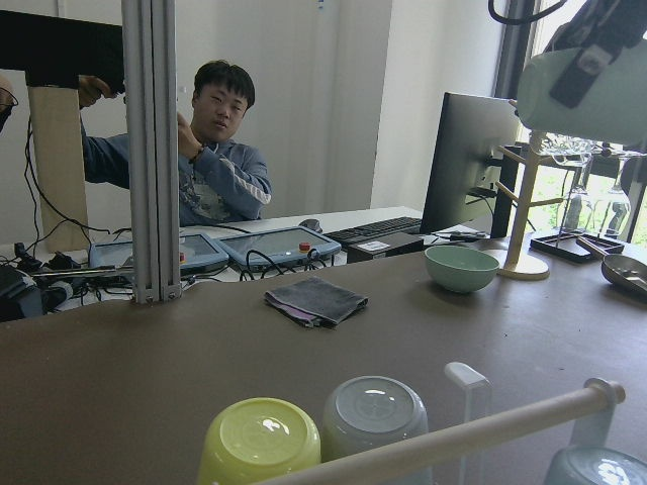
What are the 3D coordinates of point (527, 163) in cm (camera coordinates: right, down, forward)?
(40.3, -16.3, 93.2)

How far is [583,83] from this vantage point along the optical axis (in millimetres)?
336

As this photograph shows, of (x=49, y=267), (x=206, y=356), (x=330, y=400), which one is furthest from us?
(x=49, y=267)

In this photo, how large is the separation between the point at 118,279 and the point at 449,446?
0.920 meters

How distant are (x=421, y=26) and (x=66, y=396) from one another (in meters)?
2.552

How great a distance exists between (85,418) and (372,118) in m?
2.299

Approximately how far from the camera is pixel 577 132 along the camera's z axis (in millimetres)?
356

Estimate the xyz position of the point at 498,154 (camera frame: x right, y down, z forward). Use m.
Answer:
(0.484, -0.253, 1.303)

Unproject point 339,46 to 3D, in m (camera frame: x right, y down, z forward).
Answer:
(0.084, -1.099, 2.604)

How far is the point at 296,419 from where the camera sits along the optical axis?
0.804 ft

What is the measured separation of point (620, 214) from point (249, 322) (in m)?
1.044

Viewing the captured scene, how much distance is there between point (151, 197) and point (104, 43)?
2.150ft

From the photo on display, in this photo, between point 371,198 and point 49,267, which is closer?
point 49,267

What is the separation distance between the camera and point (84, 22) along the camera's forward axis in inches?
42.10

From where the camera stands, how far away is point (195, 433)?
17.92 inches

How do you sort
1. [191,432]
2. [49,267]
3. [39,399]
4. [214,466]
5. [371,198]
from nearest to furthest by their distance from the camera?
[214,466] < [191,432] < [39,399] < [49,267] < [371,198]

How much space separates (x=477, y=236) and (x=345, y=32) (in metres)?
1.640

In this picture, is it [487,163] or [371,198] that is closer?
[487,163]

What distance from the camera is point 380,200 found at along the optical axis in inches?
105.67

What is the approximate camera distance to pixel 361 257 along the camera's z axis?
1.155 metres

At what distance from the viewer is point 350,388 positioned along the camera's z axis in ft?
0.909

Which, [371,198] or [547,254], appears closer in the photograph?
[547,254]

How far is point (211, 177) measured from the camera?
4.687 ft
